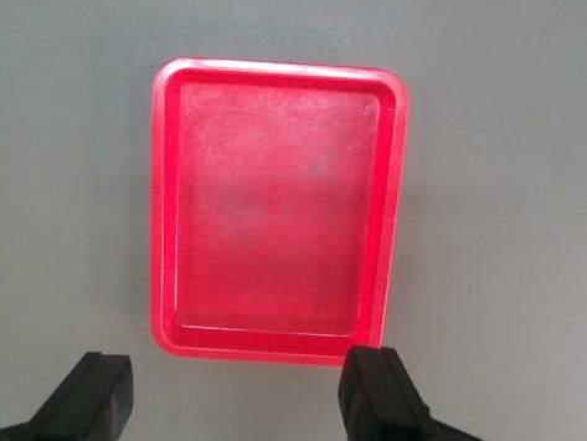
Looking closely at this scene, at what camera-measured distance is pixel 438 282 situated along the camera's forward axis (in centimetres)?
57.1

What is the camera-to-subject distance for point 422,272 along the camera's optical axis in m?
0.568

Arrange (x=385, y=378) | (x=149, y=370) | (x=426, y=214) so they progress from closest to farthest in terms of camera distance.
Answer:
(x=385, y=378)
(x=426, y=214)
(x=149, y=370)

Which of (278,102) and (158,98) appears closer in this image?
(158,98)

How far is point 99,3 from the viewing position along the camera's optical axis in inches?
19.28

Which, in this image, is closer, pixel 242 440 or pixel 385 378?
pixel 385 378

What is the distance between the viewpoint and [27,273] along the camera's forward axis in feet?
1.824

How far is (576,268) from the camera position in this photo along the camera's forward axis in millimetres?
572

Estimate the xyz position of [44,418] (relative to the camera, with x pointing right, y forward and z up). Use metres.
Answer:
(-0.077, 0.146, -0.061)

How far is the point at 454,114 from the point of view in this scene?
1.729ft

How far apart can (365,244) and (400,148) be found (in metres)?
0.118

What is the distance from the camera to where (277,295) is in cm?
56.8

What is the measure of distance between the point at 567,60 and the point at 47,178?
0.585 meters

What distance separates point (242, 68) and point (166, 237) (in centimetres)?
20.1

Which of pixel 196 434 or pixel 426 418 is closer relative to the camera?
pixel 426 418

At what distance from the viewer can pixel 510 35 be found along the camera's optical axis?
0.510 meters

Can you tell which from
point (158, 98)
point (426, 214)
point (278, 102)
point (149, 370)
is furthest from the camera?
point (149, 370)

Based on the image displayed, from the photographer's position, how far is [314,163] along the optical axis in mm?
534

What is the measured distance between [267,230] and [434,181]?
0.642 ft

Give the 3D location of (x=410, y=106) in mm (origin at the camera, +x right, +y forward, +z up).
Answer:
(126, 524, 124)

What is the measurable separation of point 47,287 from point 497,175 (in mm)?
537

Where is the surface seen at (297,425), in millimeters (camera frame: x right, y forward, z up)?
(4, 611, -258)

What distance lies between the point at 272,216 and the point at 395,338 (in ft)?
0.690
